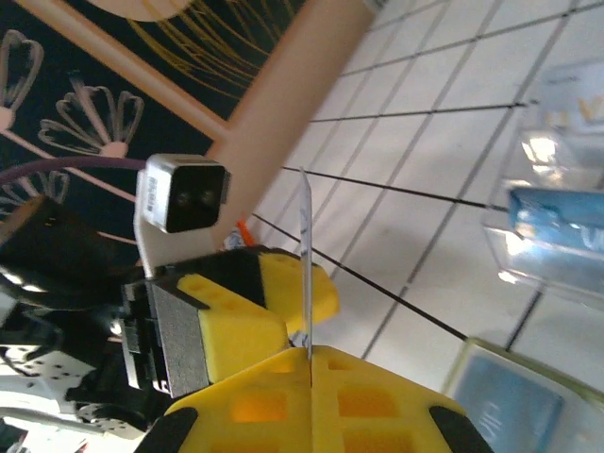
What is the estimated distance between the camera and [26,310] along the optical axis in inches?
10.34

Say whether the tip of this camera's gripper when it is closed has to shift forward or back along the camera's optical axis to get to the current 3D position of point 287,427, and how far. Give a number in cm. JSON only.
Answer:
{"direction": "back", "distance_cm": 3.5}

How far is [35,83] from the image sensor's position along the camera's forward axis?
1.868 feet

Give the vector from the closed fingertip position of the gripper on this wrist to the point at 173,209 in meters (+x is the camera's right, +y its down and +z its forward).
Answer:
(-0.073, -0.046, 0.113)

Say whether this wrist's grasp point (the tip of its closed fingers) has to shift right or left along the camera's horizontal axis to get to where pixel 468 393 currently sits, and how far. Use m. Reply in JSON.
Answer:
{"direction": "right", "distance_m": 0.100}

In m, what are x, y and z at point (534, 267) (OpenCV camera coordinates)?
(0.146, 0.023, 0.231)

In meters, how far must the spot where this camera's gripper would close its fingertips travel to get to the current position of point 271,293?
0.141

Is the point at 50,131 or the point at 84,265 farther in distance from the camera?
the point at 50,131

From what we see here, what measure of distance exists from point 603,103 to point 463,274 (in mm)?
137

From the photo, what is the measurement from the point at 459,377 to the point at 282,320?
138 mm

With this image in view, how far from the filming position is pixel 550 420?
18.9 cm

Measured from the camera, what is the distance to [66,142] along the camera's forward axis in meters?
0.601

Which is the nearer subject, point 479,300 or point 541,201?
point 541,201

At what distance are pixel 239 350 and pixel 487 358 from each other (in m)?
0.158

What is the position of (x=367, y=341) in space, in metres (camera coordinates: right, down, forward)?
(0.057, 0.096, 0.323)

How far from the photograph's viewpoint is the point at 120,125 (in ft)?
2.065

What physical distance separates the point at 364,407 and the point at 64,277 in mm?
226

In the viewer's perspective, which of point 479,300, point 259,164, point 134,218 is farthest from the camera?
point 259,164

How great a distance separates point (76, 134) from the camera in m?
0.605

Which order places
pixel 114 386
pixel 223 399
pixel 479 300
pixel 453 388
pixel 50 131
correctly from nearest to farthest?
1. pixel 223 399
2. pixel 453 388
3. pixel 479 300
4. pixel 114 386
5. pixel 50 131

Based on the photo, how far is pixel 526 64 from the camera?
13.35 inches

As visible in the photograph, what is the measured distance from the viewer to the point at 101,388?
36.3cm

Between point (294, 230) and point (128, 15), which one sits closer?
point (294, 230)

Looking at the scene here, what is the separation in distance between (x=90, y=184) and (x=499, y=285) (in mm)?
630

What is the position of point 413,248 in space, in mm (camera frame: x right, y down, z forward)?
(101, 16, 335)

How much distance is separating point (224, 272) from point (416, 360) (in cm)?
15.7

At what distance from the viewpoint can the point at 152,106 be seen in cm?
64.5
